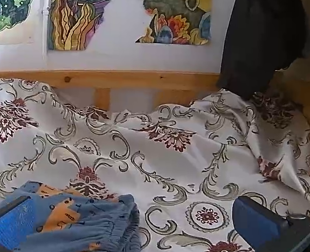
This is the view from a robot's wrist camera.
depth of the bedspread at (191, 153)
Around 604mm.
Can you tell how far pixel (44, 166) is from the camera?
Around 586mm.
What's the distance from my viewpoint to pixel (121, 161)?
Around 610mm.
